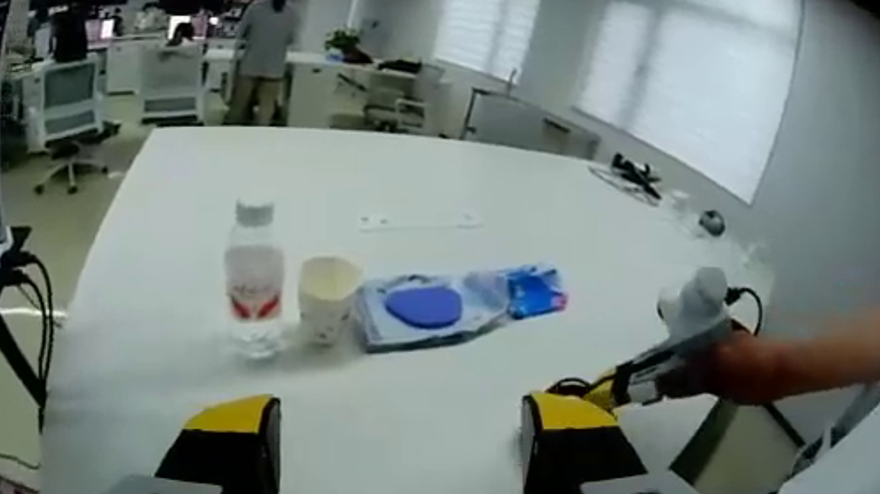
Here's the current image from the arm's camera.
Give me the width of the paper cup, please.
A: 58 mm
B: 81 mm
A
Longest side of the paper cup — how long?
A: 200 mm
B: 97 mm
B
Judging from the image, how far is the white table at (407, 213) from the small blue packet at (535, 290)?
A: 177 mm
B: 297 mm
B
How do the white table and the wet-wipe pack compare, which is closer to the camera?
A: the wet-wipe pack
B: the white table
A
